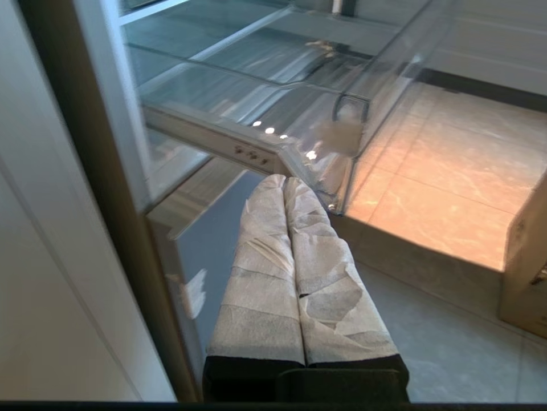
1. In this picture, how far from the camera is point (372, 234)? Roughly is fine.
approximately 1.5 meters
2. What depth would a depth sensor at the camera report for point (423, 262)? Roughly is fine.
approximately 1.4 meters
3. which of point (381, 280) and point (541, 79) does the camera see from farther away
point (541, 79)
